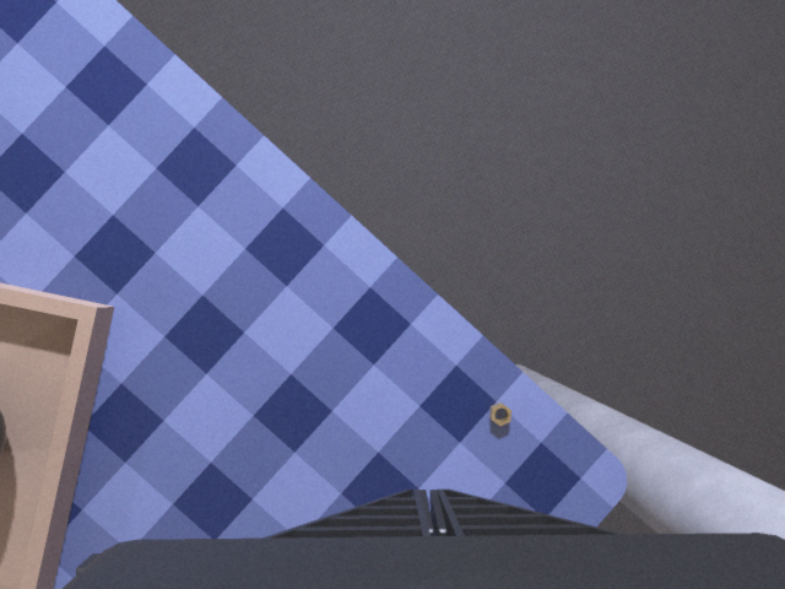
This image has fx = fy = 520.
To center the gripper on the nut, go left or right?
right

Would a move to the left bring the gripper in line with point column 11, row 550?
yes

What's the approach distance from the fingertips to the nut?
approx. 0.122 m

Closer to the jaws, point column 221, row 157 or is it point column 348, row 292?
point column 348, row 292

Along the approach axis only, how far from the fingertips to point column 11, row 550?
approx. 0.113 m

